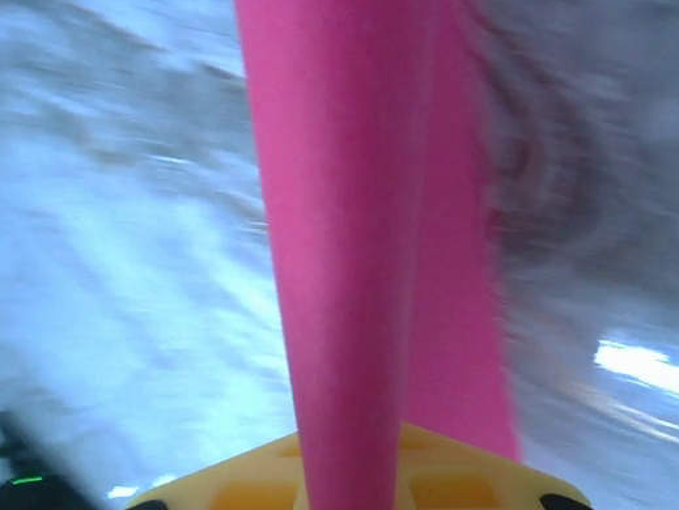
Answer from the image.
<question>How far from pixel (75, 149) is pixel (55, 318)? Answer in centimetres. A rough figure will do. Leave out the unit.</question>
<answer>13</answer>
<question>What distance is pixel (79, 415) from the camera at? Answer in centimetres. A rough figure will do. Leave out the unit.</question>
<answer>34</answer>
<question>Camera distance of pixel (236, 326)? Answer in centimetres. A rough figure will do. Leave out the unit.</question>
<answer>20</answer>
